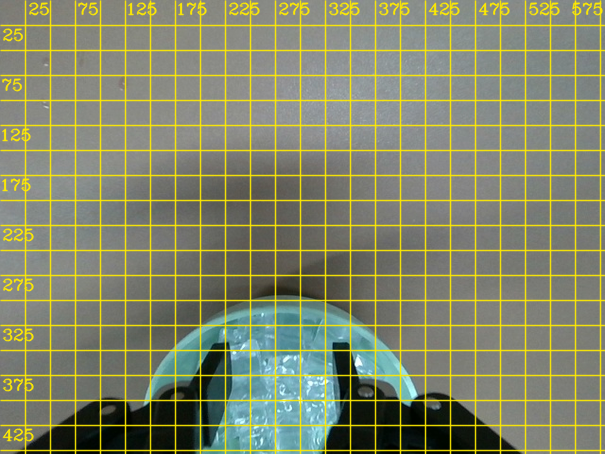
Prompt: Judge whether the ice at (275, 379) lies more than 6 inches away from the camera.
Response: Yes.

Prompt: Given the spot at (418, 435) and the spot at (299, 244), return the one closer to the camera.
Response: The spot at (418, 435).

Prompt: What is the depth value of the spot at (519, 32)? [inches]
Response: 7.3 inches.

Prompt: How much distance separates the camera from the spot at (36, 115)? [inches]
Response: 7.8 inches.

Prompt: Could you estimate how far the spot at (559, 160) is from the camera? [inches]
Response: 7.9 inches.

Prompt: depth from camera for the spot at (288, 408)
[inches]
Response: 8.0 inches.

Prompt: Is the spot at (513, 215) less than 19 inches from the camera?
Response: Yes.

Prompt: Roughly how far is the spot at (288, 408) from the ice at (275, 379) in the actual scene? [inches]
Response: 0.8 inches.

